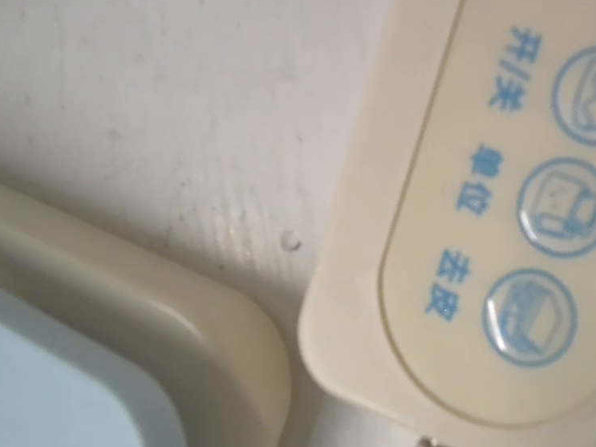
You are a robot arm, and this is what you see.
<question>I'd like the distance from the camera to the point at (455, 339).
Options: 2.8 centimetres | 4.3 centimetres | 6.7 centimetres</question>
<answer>6.7 centimetres</answer>
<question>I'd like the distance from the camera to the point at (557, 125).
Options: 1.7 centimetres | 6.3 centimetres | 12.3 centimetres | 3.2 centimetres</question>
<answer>6.3 centimetres</answer>
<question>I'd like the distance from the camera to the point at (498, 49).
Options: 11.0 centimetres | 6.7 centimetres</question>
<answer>6.7 centimetres</answer>
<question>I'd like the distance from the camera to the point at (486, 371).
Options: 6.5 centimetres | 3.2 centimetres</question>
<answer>6.5 centimetres</answer>
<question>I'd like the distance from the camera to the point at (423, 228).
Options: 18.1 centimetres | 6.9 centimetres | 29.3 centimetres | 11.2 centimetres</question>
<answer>6.9 centimetres</answer>
